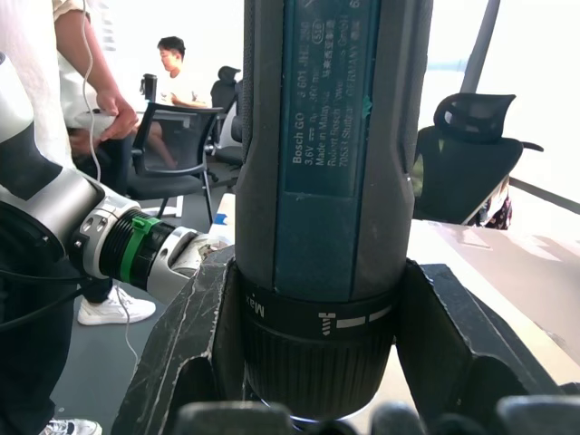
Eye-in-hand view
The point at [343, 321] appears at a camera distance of 7.3 centimetres.
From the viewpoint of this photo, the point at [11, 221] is 23.0 centimetres away.
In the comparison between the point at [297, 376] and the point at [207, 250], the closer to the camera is the point at [297, 376].
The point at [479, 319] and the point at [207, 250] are 22.0 centimetres apart.
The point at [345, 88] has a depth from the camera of 6.1 centimetres.
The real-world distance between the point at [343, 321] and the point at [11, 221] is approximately 25.2 centimetres.
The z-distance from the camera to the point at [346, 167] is 6.4 centimetres.
